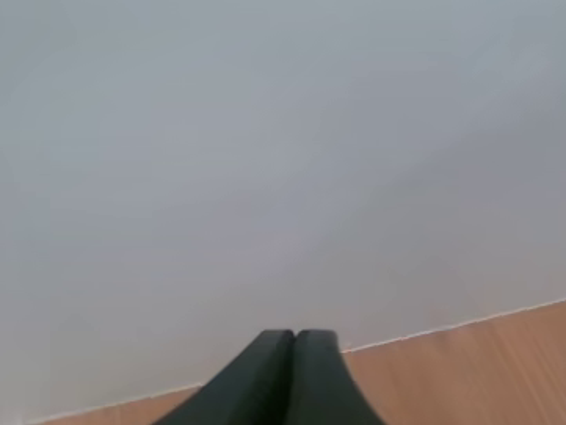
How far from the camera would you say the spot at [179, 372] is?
47.2cm

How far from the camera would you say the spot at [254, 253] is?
37.7cm

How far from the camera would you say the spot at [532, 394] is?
46.6cm

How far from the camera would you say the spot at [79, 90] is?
27.0cm

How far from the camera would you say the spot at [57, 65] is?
25.9cm

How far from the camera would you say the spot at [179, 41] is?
25.9cm

